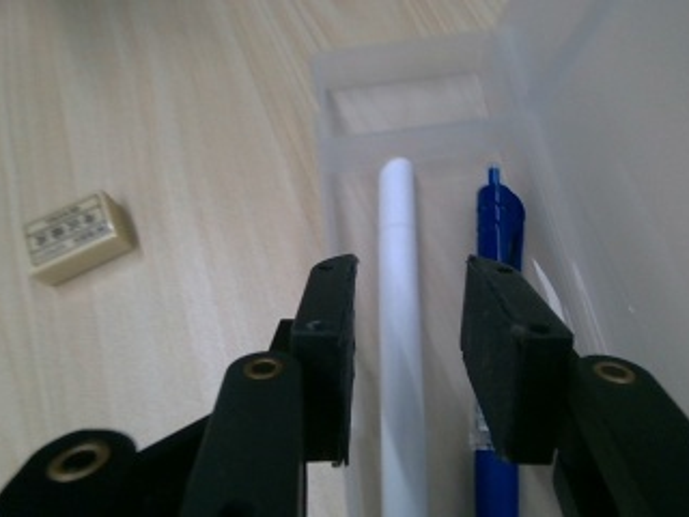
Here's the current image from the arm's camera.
I need the actual distance from the blue pen located at 498,231 to the white pen located at 401,324, not the on-screen one.
=> 4.5 centimeters
I need the actual distance from the point at 54,169 to the point at 268,317, not the on-screen one.
=> 11.4 centimeters
I need the actual distance from the point at 388,354 to the point at 3,446, not the on-screen one.
=> 12.6 centimeters
I need the actual distance from the point at 356,410 to the point at 248,212, not the on-screen one.
=> 8.3 centimeters
Depth to the point at 268,317, please.
=> 16.0 centimeters
I need to know which of the blue pen located at 498,231 and the point at 54,169 is farther from the camera.
=> the point at 54,169
Can you tell how far the white pen located at 401,324 is from the camera?
=> 14.3 centimeters
What's the z-distance of the point at 532,205 from the camera?
=> 16.8 centimeters
